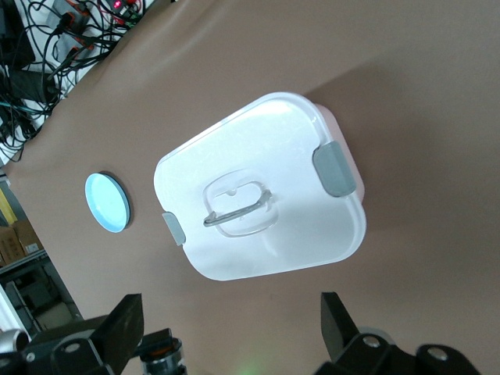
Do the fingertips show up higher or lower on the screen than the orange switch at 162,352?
The fingertips are higher in the 2D image.
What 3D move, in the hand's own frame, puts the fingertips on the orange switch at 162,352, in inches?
Go 2.2 in left, 2.8 in down and 2.2 in forward.
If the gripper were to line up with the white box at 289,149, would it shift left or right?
Right!
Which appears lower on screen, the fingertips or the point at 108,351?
In the picture, the point at 108,351 appears lower than the fingertips.
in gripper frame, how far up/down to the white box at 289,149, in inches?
The gripper's vertical error to the white box at 289,149, expressed in its own frame, is 3.3 in up.
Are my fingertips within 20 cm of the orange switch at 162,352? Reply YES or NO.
YES
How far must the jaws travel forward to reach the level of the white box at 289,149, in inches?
About 9.0 in, forward only.
